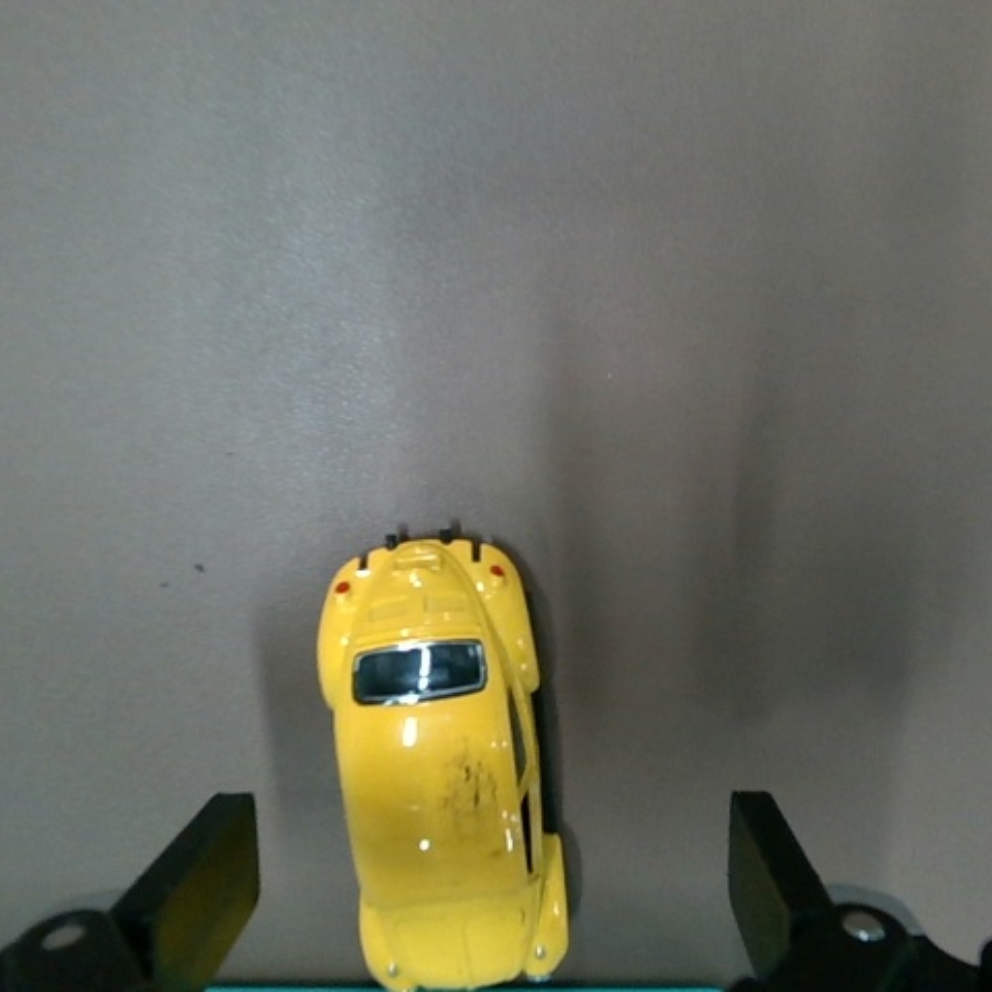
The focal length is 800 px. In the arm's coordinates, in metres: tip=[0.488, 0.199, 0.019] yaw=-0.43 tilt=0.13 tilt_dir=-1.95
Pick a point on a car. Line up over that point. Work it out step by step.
Car: pixel (430, 745)
Spot straight below the gripper: (495, 807)
Error right in the picture ~ -0.010 m
Error up in the picture ~ 0.024 m
Picture right, in the arm's axes = (cos(yaw), sin(yaw)) = (cos(-0.43), sin(-0.43)) = (0.909, -0.417)
Picture up, in the arm's axes = (-sin(yaw), cos(yaw)) = (0.417, 0.909)
Move = error right * picture right + error up * picture up = -0.010 * (0.909, -0.417) + 0.024 * (0.417, 0.909) = (0.001, 0.026) m
New position = tip + move = (0.488, 0.199) + (0.001, 0.026) = (0.489, 0.225) m
Length of the move = sqrt(0.001**2 + 0.026**2) = 0.026 m
Lined up before the move (within 0.02 m)? 0.026 >= 0.02, so no
